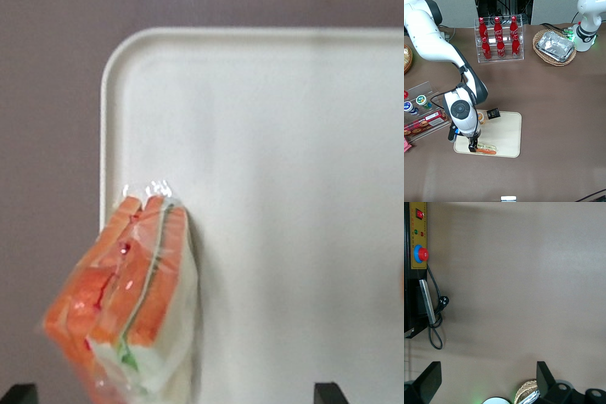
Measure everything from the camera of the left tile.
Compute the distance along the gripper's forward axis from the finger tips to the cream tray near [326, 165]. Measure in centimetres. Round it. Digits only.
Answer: 12
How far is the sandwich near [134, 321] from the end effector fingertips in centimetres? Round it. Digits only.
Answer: 4
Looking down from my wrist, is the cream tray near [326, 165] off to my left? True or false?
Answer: false
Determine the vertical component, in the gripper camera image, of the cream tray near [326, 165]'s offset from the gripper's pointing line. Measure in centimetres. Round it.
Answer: up: 7
